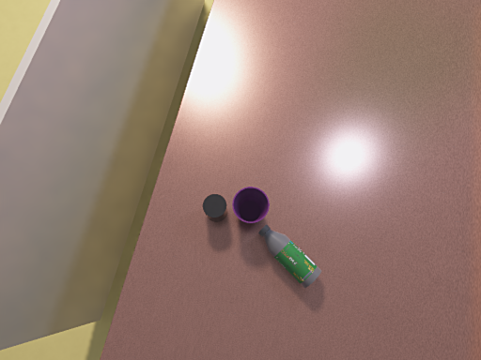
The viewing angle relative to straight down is 17°.
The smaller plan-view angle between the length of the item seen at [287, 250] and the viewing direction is 44°.
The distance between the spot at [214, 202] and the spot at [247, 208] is 10.3cm.
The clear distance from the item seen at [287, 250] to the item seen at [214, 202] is 9.3cm.
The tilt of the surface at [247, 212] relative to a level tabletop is 0°.
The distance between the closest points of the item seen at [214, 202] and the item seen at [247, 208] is 1.7cm.
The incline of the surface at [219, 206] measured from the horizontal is 1°.
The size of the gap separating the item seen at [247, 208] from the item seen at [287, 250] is 1.9cm.
